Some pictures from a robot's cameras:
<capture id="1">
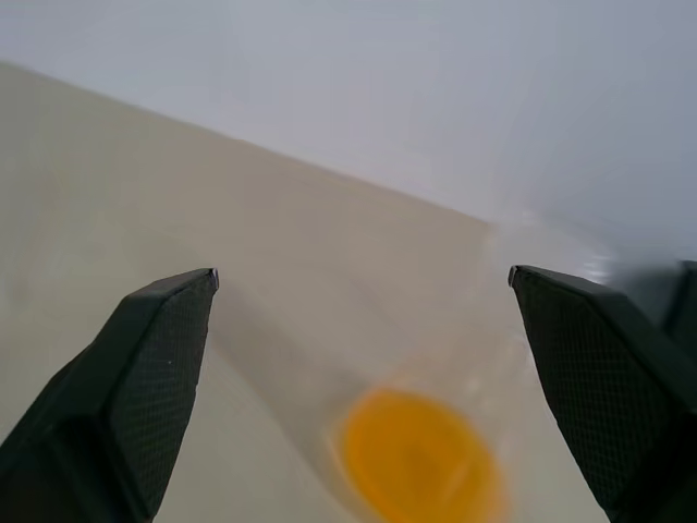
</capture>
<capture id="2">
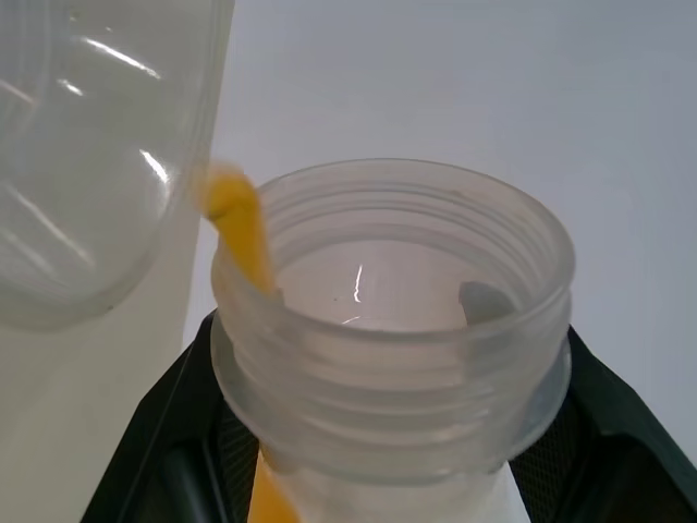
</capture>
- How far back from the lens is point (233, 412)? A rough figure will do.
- About 7 cm
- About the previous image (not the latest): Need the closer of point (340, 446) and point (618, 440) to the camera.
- Point (618, 440)
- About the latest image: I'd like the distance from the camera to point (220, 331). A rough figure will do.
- About 7 cm
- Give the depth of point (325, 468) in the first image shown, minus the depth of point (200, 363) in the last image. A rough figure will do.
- 15 cm
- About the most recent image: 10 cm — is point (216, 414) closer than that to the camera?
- Yes
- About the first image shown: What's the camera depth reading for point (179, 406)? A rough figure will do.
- About 8 cm
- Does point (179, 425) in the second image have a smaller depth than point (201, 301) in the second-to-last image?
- Yes
